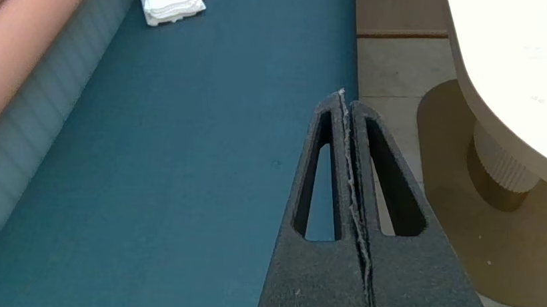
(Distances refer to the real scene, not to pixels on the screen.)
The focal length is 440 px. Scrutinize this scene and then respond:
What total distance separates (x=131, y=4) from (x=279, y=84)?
0.508 metres

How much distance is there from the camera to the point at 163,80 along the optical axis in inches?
35.52

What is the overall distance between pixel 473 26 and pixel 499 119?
0.402 feet

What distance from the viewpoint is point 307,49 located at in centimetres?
90.6

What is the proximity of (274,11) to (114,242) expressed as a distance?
0.619 metres

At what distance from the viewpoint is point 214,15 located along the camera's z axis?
102.5 centimetres

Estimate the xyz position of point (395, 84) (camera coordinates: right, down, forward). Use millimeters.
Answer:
(451, -257, 1563)

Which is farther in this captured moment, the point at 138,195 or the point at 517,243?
the point at 517,243

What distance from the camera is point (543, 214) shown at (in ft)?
3.659

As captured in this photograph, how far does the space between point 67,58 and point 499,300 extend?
1.097 metres

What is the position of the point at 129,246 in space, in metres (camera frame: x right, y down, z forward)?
(-0.215, 0.138, 0.677)

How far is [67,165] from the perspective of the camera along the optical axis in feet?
2.612

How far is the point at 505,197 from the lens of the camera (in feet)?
3.606

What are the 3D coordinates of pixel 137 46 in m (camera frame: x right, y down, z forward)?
(-0.304, -0.243, 0.987)

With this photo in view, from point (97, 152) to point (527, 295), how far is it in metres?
0.999

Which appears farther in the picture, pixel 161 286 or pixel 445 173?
pixel 445 173

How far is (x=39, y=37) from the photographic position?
72.2cm

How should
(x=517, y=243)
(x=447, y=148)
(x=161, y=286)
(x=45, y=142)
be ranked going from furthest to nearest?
(x=447, y=148) → (x=517, y=243) → (x=45, y=142) → (x=161, y=286)

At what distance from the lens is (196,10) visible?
3.379 feet

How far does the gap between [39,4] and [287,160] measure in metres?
0.481

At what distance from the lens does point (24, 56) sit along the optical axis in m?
0.694

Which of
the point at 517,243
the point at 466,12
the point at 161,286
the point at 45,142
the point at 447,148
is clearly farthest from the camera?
the point at 447,148
